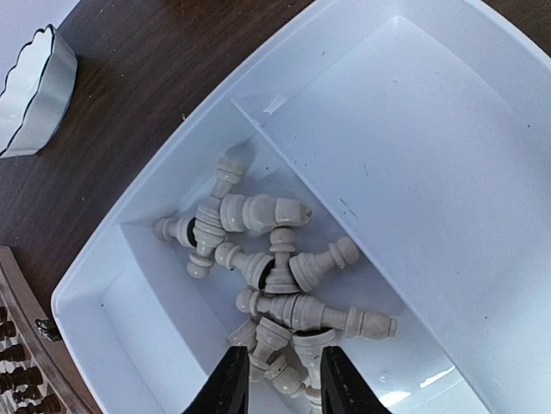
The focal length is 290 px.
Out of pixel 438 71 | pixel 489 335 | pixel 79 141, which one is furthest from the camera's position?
pixel 79 141

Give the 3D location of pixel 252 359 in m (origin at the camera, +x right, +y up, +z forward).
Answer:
(-0.012, -0.066, 0.114)

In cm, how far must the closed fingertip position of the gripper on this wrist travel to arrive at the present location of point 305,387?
3.7

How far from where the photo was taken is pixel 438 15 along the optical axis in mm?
101

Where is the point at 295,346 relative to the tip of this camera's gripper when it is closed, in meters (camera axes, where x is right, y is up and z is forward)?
(0.005, -0.006, 0.023)

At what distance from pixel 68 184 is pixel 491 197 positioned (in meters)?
0.285

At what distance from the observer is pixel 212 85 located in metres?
0.162

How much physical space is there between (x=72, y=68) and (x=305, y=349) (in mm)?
296

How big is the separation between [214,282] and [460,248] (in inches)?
4.57

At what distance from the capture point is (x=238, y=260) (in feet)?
0.415

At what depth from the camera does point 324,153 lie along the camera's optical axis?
13.1cm

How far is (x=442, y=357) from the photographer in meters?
0.103

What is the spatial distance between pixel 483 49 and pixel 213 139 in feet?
0.423

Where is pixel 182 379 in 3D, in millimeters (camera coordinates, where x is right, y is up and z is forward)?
(-56, -101, 141)

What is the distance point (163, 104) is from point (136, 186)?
0.079 metres

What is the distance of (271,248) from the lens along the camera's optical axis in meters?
0.123

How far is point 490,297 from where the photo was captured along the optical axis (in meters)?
0.100

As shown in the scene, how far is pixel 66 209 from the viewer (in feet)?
0.643

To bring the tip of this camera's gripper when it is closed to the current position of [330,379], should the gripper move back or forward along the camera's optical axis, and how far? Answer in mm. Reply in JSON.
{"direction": "back", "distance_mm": 17}

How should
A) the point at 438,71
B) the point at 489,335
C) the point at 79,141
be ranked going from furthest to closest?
the point at 79,141 > the point at 438,71 > the point at 489,335

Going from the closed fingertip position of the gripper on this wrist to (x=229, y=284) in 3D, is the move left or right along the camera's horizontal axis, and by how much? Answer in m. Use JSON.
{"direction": "left", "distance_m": 0.026}

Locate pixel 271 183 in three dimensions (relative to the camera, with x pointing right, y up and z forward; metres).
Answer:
(-0.004, 0.010, 0.137)

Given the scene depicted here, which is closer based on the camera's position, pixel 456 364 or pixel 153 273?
pixel 456 364

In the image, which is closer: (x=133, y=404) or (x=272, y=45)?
(x=272, y=45)

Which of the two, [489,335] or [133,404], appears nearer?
[489,335]

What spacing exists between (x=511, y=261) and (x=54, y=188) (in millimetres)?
323

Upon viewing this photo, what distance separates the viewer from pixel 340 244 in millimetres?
115
